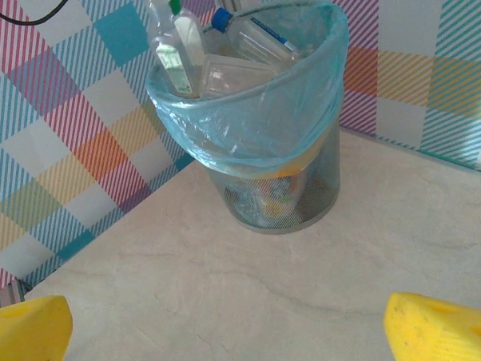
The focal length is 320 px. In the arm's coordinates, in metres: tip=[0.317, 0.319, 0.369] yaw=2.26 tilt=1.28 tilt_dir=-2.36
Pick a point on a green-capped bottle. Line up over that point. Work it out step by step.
Green-capped bottle: pixel (176, 39)
Going straight down, the gripper lands: below the picture
Gap right in the picture ~ -0.067 m
Gap up in the picture ~ 0.369 m
Picture right, in the arm's axes = (cos(yaw), sin(yaw)) = (cos(2.26), sin(2.26)) = (-0.636, 0.772)
Picture up, in the arm's axes = (-sin(yaw), cos(yaw)) = (-0.772, -0.636)
Move = gap right * picture right + gap up * picture up = -0.067 * (-0.636, 0.772) + 0.369 * (-0.772, -0.636) = (-0.242, -0.286) m
New position = tip + move = (0.317, 0.319) + (-0.242, -0.286) = (0.075, 0.033) m
Length of the move = sqrt((-0.242)**2 + (-0.286)**2) = 0.375 m
Lined up to begin with (within 0.02 m)? 0.375 >= 0.02, so no
